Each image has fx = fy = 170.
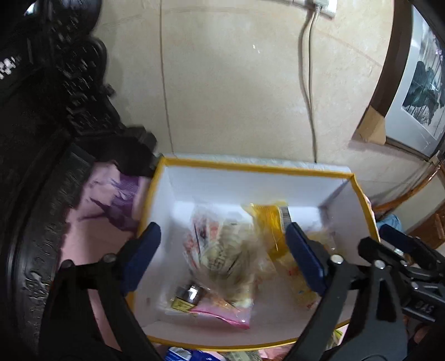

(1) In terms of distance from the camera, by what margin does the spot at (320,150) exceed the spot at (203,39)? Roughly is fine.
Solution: 187 mm.
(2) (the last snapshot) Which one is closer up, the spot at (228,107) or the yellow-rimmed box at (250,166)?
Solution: The yellow-rimmed box at (250,166).
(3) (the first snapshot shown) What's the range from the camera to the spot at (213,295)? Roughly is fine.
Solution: 192 mm.
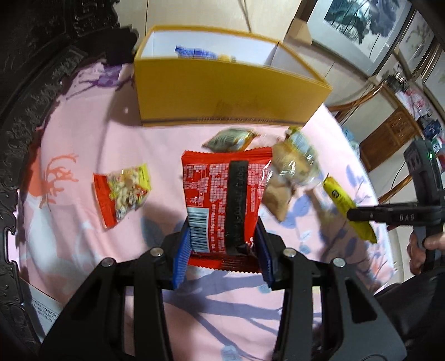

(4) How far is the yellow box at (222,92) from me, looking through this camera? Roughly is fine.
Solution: 219 mm.
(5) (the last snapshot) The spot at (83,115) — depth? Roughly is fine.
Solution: 230 mm.
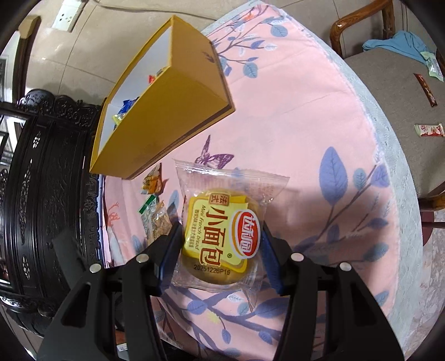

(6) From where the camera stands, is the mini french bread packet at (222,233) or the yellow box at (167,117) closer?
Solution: The mini french bread packet.
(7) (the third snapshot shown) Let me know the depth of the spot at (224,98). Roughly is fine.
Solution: 212 mm.
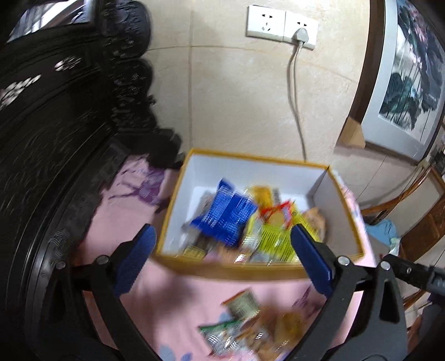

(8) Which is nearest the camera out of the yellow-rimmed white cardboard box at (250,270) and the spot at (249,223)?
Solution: The yellow-rimmed white cardboard box at (250,270).
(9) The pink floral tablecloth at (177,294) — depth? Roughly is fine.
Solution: 243 mm.
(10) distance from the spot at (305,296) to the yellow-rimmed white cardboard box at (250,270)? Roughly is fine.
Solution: 172 mm.
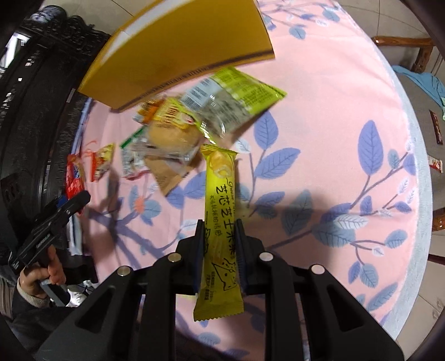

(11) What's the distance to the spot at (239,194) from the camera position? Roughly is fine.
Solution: 168 mm.
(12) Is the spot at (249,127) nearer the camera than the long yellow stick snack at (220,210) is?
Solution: No.
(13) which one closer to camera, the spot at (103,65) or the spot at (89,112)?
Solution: The spot at (103,65).
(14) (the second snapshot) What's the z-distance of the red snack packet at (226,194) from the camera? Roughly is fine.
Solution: 97 mm.
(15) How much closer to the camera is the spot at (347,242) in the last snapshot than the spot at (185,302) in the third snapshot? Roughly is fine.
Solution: 122 mm.
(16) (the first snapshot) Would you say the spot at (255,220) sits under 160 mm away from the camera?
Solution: No.
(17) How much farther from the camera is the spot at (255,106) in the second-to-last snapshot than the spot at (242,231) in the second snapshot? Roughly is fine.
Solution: 327 mm.
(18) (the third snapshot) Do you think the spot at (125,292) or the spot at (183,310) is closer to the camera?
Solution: The spot at (125,292).
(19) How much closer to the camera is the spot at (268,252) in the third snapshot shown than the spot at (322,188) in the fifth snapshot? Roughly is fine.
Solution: 47 mm.
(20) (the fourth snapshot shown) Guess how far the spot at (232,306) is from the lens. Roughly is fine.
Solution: 225 mm.
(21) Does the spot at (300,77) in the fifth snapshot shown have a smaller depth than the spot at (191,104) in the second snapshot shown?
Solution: Yes.
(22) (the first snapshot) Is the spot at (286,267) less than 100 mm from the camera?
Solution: No.
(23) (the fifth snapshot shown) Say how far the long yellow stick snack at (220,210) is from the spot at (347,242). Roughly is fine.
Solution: 118 mm.
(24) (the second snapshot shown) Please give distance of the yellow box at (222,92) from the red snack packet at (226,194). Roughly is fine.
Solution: 177 mm.
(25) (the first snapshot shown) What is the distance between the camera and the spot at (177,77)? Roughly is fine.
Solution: 271 mm.
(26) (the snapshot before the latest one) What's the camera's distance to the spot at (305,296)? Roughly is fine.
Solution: 244 mm.
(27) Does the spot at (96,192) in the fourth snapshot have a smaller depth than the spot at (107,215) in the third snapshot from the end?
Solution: Yes.
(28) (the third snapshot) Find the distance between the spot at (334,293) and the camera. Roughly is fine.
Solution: 51 mm.
